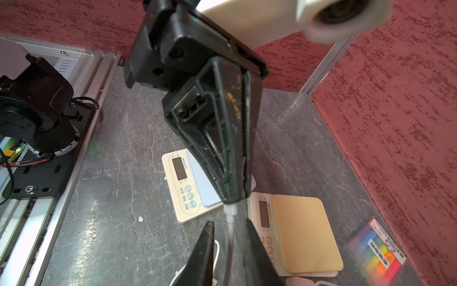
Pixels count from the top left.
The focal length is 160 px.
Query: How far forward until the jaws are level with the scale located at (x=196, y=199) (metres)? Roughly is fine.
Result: 0.17 metres.
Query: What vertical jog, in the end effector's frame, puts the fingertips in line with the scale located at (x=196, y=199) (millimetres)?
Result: Down by 145 millimetres.
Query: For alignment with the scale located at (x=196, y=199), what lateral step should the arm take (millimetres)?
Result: Left by 59 millimetres.
